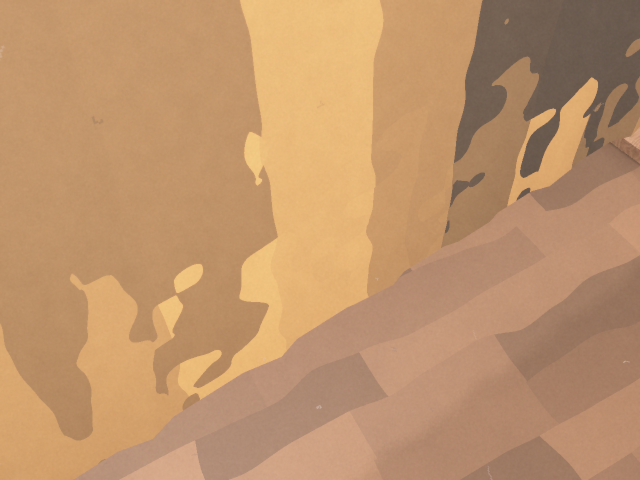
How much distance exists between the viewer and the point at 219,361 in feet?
0.805

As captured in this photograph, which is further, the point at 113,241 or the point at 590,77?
the point at 590,77

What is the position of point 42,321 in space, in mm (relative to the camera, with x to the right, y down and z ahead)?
(-70, 20, 181)

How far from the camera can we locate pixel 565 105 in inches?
10.98

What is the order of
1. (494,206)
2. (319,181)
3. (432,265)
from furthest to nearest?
(432,265) > (494,206) > (319,181)

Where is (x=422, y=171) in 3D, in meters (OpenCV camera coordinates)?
(0.035, -0.023, 0.247)

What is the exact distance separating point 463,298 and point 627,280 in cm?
8.3

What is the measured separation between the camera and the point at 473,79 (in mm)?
230

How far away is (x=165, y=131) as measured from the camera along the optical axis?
0.545ft

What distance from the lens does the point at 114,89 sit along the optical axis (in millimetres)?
150

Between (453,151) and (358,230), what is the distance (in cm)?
4.4

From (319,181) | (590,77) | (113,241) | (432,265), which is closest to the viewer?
(113,241)

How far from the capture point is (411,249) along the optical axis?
0.279 meters

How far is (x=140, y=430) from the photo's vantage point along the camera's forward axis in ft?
0.782

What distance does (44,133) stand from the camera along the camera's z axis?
0.478 feet

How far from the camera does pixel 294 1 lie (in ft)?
0.540

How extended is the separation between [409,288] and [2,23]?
0.258 m

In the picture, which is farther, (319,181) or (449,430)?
(449,430)

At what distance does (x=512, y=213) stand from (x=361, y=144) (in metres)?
0.194

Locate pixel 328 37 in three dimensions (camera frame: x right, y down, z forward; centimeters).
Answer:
(0.2, -5.0, 17.8)

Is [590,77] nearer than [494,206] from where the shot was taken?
Yes

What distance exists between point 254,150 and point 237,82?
0.074 feet

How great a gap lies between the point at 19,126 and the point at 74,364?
82 mm
